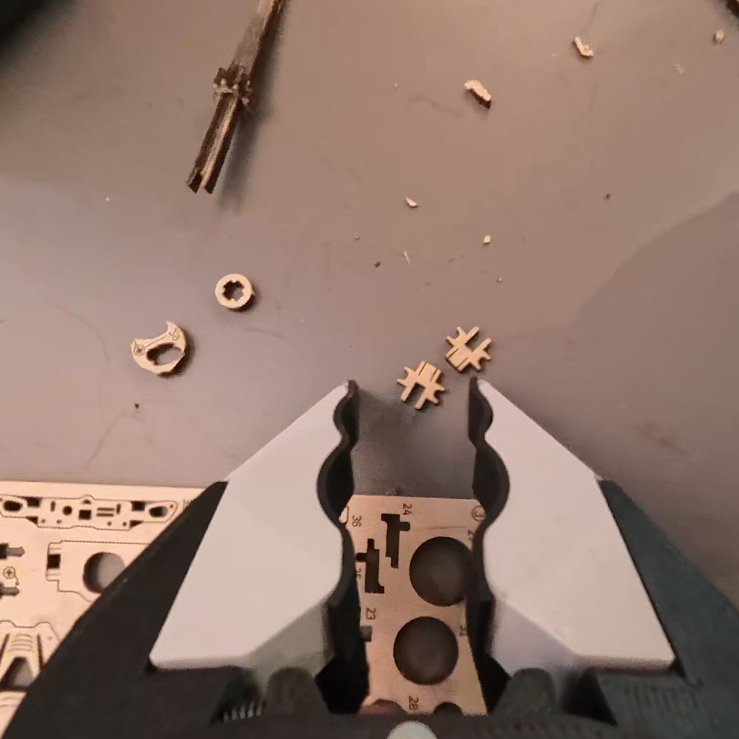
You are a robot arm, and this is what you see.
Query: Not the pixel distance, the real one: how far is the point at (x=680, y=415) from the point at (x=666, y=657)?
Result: 114 millimeters
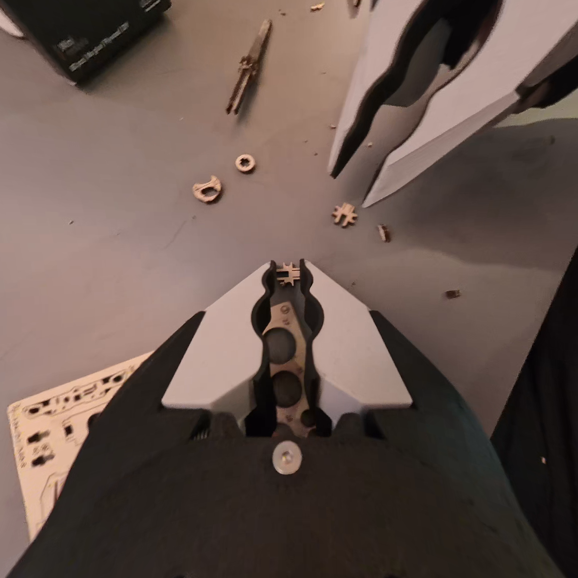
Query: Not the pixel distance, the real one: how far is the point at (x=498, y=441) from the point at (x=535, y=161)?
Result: 197 millimeters
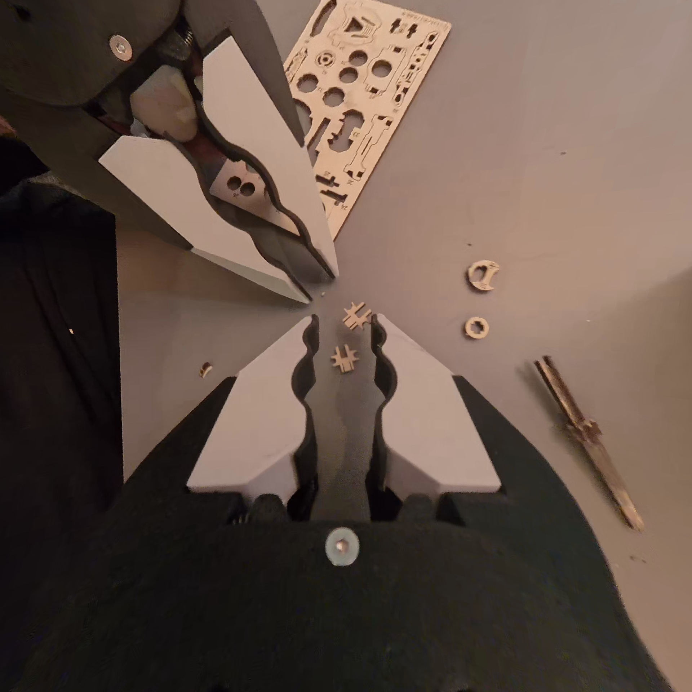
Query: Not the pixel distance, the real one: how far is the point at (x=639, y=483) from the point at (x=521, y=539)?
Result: 150 millimeters
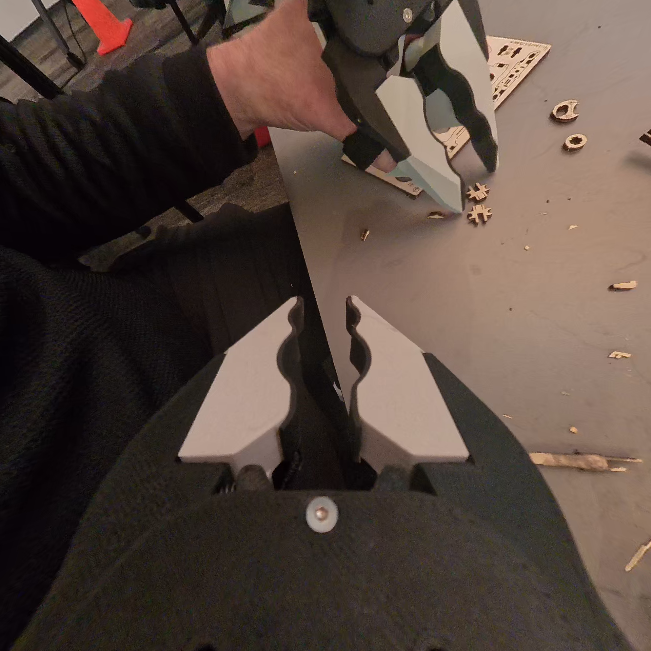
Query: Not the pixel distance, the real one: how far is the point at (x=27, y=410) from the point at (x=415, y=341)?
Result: 232 millimeters
